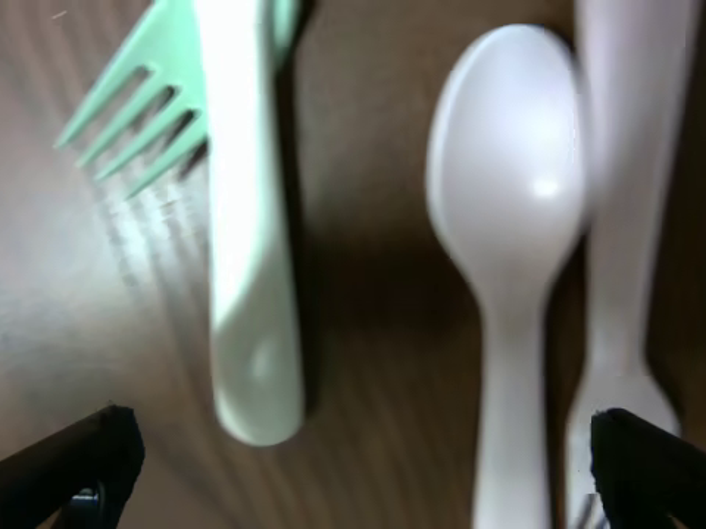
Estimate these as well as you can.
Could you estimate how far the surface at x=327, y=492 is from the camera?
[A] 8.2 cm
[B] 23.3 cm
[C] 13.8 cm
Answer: [C] 13.8 cm
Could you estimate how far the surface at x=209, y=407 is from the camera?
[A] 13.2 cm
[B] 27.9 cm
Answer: [A] 13.2 cm
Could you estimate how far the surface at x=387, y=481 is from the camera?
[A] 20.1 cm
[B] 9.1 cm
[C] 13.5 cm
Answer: [C] 13.5 cm
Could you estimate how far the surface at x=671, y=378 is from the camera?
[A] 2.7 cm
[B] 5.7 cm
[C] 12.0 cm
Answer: [C] 12.0 cm
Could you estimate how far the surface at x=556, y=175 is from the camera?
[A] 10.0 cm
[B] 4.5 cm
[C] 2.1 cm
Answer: [A] 10.0 cm
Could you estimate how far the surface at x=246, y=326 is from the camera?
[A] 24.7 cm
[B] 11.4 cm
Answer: [B] 11.4 cm
